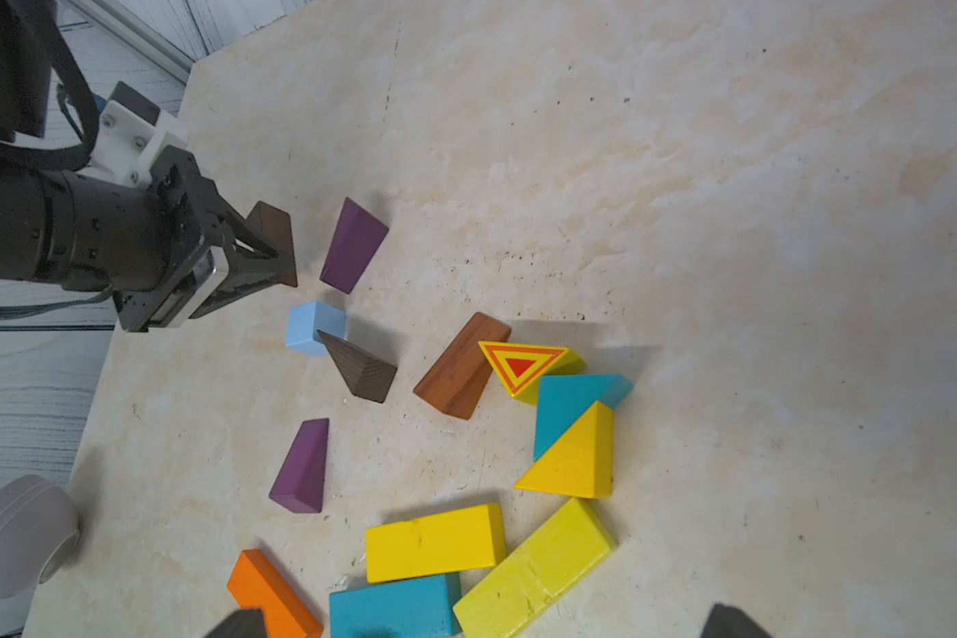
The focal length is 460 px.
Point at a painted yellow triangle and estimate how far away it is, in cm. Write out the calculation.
Position in the image: (522, 364)
Edge pixels: (528, 402), (532, 345)
Apparent size = sqrt((532 - 528)**2 + (402 - 345)**2) = 57 px
Real size ~ 2.9 cm
Depth = focal length * real size / apparent size = 460 * 2.9 / 57 = 23.4 cm
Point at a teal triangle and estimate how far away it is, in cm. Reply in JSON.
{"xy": [572, 392], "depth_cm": 21.9}
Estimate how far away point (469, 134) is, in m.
0.333
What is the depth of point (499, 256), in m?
0.295
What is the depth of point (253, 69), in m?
0.535
